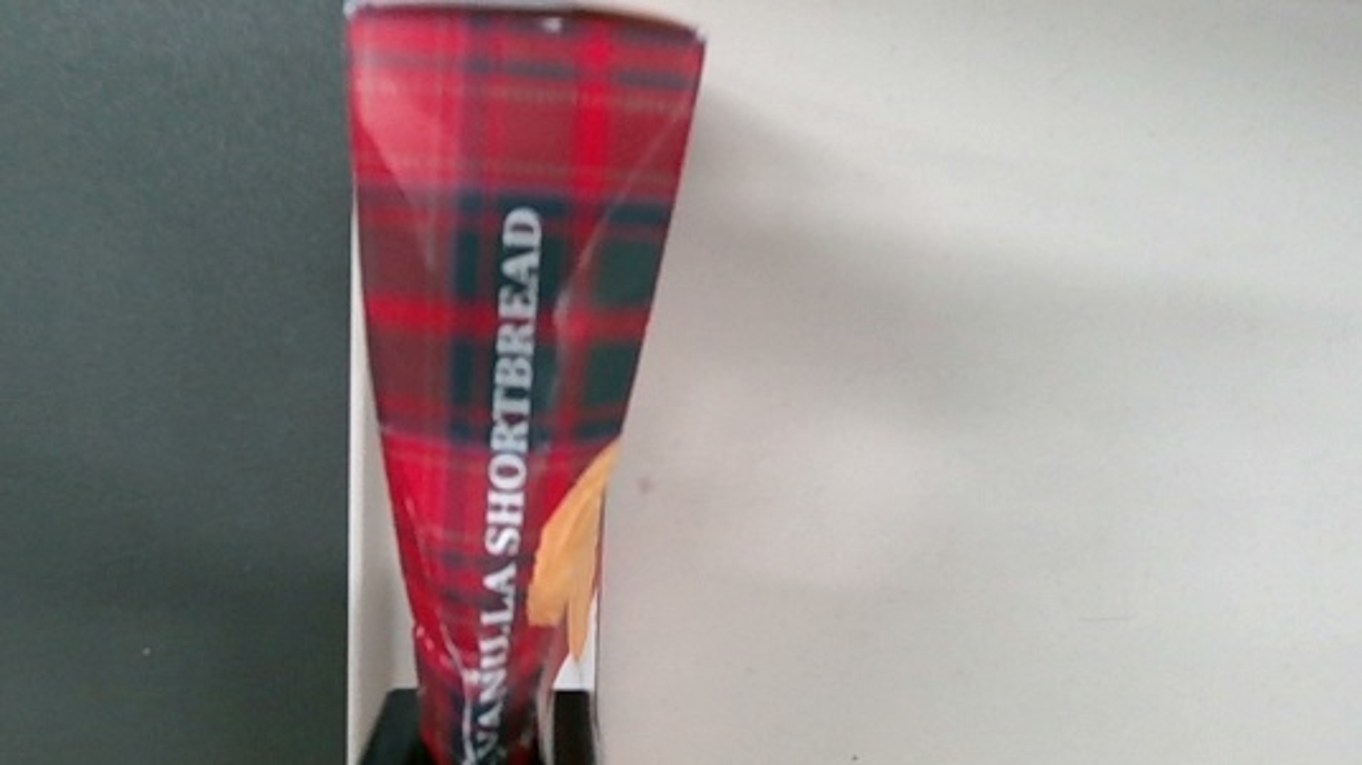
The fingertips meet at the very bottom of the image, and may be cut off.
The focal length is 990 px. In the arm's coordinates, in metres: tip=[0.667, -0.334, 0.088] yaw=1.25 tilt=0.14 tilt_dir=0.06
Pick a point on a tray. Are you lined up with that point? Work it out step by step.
Tray: pixel (987, 557)
Spot straight below the gripper: (482, 735)
Error right in the image ≈ 0.126 m
Error up in the image ≈ -0.009 m (measured in the arm's xy plane; from this camera angle, the point appears above the landing spot)
Image right, in the arm's axes = (cos(yaw), sin(yaw)) = (cos(1.25), sin(1.25)) = (0.315, 0.949)
Image up, in the arm's axes = (-sin(yaw), cos(yaw)) = (-0.949, 0.315)
Move = error right * image right + error up * image up = 0.126 * (0.315, 0.949) + (-0.009) * (-0.949, 0.315) = (0.048, 0.117) m
Target = tip + move = (0.667, -0.334) + (0.048, 0.117) = (0.715, -0.217) m
Length of the move = sqrt(0.048^2 + 0.117^2) = 0.126 m
Lined up (within 0.02 m)? 0.126 >= 0.02, so no
